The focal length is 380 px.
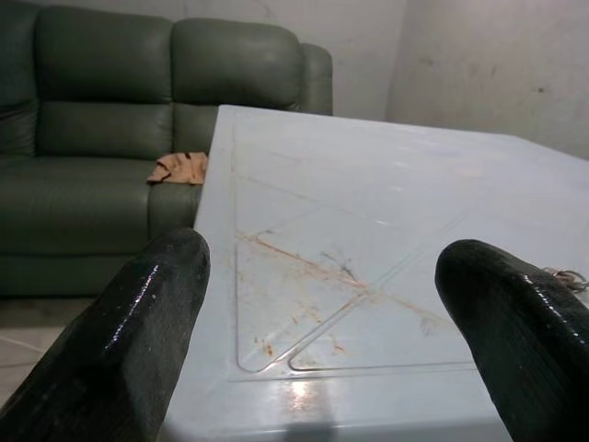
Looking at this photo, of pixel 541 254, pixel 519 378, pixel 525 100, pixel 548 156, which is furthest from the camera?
pixel 525 100

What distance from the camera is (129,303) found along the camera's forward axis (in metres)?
0.065

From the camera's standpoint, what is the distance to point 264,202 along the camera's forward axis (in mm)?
393

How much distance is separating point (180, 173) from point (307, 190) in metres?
0.866

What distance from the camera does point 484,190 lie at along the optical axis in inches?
20.53

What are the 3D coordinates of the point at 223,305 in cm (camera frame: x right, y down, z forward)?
(-4.8, 5.3, 23.7)

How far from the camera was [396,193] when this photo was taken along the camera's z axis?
465 millimetres

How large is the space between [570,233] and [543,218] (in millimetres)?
38

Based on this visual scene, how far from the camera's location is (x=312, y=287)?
10.43 inches

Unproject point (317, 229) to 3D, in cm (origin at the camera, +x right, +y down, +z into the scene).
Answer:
(1.7, 0.8, 34.8)

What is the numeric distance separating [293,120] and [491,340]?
76.7 centimetres

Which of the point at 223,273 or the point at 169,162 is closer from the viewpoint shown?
the point at 223,273

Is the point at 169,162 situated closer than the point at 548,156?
No

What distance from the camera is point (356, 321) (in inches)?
9.38

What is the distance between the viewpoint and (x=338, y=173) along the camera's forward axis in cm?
51.0

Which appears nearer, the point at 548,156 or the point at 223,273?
the point at 223,273

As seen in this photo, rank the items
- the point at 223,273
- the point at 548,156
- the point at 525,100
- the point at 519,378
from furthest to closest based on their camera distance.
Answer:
the point at 525,100 > the point at 548,156 > the point at 223,273 > the point at 519,378

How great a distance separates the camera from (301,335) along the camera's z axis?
221mm

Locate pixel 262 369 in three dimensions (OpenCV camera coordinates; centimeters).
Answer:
(-1.9, 7.7, 19.5)

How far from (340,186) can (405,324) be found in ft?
0.811

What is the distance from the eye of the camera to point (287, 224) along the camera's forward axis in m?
0.351

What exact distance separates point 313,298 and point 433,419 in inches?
3.98

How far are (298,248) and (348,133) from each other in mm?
498
